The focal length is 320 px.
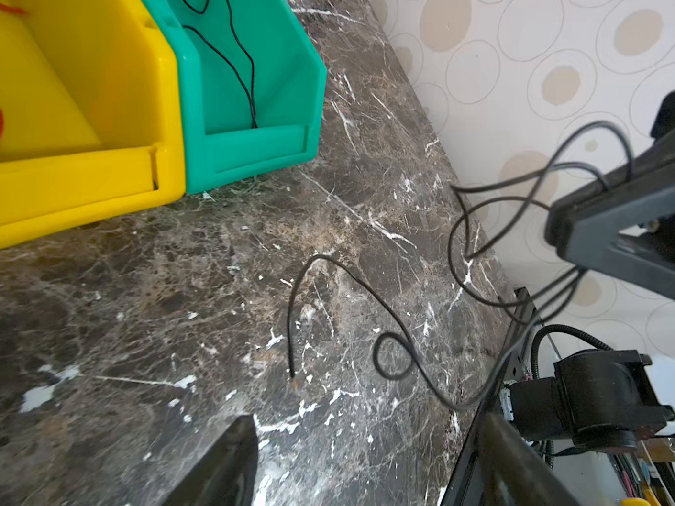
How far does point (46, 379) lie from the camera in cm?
14.9

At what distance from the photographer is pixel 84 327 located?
0.164 meters

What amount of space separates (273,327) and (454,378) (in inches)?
8.97

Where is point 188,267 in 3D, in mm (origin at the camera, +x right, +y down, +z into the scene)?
(-89, 8, 205)

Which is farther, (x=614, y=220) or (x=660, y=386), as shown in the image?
(x=660, y=386)

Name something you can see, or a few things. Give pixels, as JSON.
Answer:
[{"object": "loose black cable", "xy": [289, 329]}]

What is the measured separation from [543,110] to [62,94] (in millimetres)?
648

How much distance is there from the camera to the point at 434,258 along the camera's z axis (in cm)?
41.6

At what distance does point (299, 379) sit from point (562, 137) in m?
0.595

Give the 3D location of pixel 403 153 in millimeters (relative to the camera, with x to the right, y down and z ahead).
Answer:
(98, -137, 466)

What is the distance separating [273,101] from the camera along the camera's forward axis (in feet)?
0.884

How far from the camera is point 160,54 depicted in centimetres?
15.0

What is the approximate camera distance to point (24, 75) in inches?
7.23

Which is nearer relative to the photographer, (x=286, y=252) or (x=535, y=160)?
(x=286, y=252)

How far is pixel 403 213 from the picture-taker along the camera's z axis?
40.3 centimetres

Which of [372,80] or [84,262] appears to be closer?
[84,262]

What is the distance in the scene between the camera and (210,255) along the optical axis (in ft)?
0.712

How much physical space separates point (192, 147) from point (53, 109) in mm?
78
